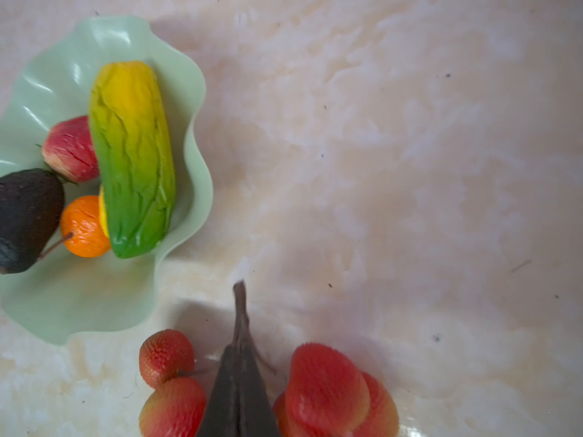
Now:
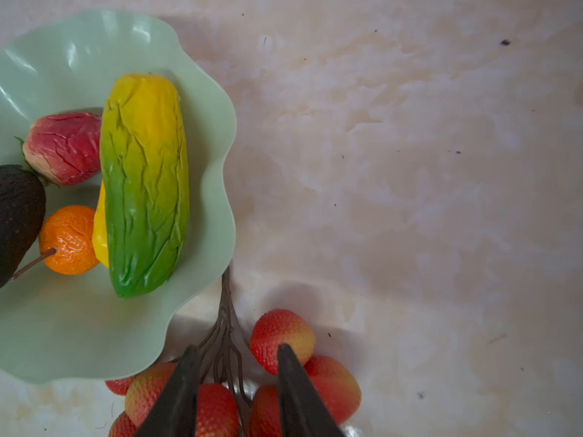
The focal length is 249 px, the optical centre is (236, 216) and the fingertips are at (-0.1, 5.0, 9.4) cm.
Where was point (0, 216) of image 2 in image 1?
[24, 205]
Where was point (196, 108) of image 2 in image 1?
[173, 85]
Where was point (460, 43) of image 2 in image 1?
out of view
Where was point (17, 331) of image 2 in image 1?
[46, 303]
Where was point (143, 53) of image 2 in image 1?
[127, 50]
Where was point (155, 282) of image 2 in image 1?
[147, 241]
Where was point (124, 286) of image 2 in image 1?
[118, 244]
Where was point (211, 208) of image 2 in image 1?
[192, 170]
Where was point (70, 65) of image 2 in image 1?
[76, 81]
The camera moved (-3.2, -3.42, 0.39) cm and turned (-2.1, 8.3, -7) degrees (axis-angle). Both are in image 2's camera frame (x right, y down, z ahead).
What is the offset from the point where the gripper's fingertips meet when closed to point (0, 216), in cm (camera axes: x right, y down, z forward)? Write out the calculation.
Same point in image 1: (24, 205)
Lens distortion: small
Corrected for the turn = (24, 205) rotated by (2.1, -8.3, 7) degrees = (-45, 161)
Shift in y = 161 - 216 = -55 px
Pixels from centre = 161 - 216 = -55 px
Depth = (focal length · move down - pixels from centre · move ahead) / shift = (249 · (-3.42) - (-55) · 0.39) / (-55) = (-851.58 - (-21.45)) / (-55) = -830.13 / (-55) = 15.1 cm
Right of the camera = (x - centre x) · depth / focal length = (0 - 236) · 15.1 / 249 = -14.3 cm
Down from the camera = (y - centre y) · depth / focal length = (216 - 216) · 15.1 / 249 = 0.0 cm
Offset = (right, down, depth) - fingertips = (-14.3, 0.0, 15.1) - (-0.1, 5.0, 9.4) = (-14.2, -5.0, 5.7) cm
Between the fingers? no
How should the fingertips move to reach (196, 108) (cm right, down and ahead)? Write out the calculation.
Same point in image 1: (173, 85)
Lens distortion: small
Corrected for the turn = (173, 85) rotated by (2.1, -8.3, 7) degrees = (150, 57)
Shift in y = 57 - 108 = -51 px
Pixels from centre = 57 - 216 = -159 px
Depth = (focal length · move down - pixels from centre · move ahead) / shift = (249 · (-3.42) - (-159) · 0.39) / (-51) = (-851.58 - (-62.01)) / (-51) = -789.57 / (-51) = 15.5 cm
Right of the camera ≈ -2.5 cm
Down from the camera ≈ -6.3 cm
Offset = (right, down, depth) - fingertips = (-2.5, -6.3, 15.5) - (-0.1, 5.0, 9.4) = (-2.4, -11.3, 6.1) cm
Between the fingers? no
